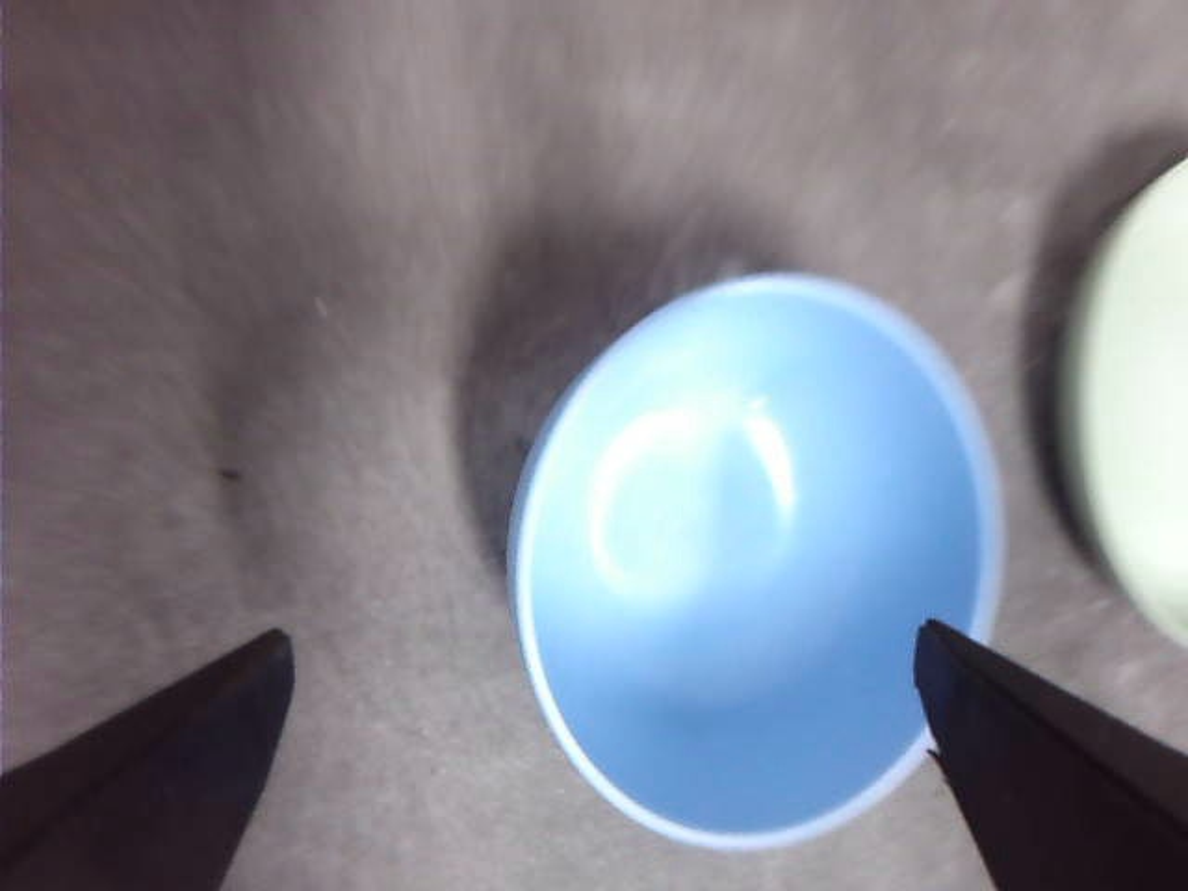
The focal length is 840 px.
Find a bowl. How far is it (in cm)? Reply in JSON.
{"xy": [756, 492], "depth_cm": 26.1}
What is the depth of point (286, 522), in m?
0.212
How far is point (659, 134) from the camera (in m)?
0.251
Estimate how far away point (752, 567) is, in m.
0.260
